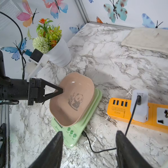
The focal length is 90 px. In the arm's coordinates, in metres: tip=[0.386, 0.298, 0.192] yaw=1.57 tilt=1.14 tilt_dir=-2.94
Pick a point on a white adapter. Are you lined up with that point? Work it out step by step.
White adapter: at (139, 107)
Where the gripper would land if it went straight down: (117, 149)
Error right in the picture ~ 0.065 m
Error up in the picture ~ 0.057 m
Picture right, in the arm's axes = (cos(yaw), sin(yaw)) = (cos(1.57), sin(1.57)) = (0.001, 1.000)
Picture up, in the arm's axes = (-sin(yaw), cos(yaw)) = (-1.000, 0.001)
Move = error right * picture right + error up * picture up = 0.065 * (0.001, 1.000) + 0.057 * (-1.000, 0.001) = (-0.057, 0.065) m
Goal = tip + move = (0.386, 0.298) + (-0.057, 0.065) = (0.329, 0.363) m
Distance to move = sqrt((-0.057)**2 + 0.065**2) = 0.086 m
Lined up (within 0.02 m)? 0.086 >= 0.02, so no
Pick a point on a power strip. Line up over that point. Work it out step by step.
Power strip: at (115, 112)
Where the gripper would land if it went straight down: (117, 149)
Error right in the picture ~ 0.017 m (measured parallel to the ground, though from here the point appears left of the landing spot)
Error up in the picture ~ 0.065 m
Picture right, in the arm's axes = (cos(yaw), sin(yaw)) = (cos(1.57), sin(1.57)) = (0.001, 1.000)
Picture up, in the arm's axes = (-sin(yaw), cos(yaw)) = (-1.000, 0.001)
Move = error right * picture right + error up * picture up = 0.017 * (0.001, 1.000) + 0.065 * (-1.000, 0.001) = (-0.065, 0.017) m
Goal = tip + move = (0.386, 0.298) + (-0.065, 0.017) = (0.321, 0.315) m
Distance to move = sqrt((-0.065)**2 + 0.017**2) = 0.067 m
Lined up before the move (within 0.02 m)? 0.067 >= 0.02, so no
